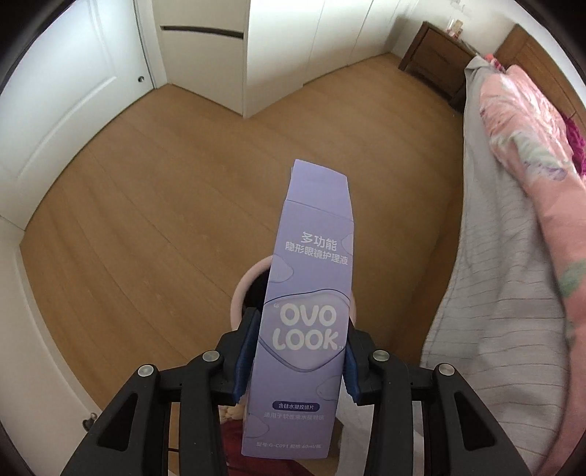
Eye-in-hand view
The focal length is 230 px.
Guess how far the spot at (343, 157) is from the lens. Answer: 67.0 cm
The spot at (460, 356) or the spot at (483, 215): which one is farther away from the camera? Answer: the spot at (483, 215)
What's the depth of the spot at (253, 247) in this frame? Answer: 54.8 cm
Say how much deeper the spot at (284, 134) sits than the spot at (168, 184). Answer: 10.8 cm
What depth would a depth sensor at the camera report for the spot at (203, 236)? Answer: 53.3 cm
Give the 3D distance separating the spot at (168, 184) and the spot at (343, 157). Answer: 54.6 cm
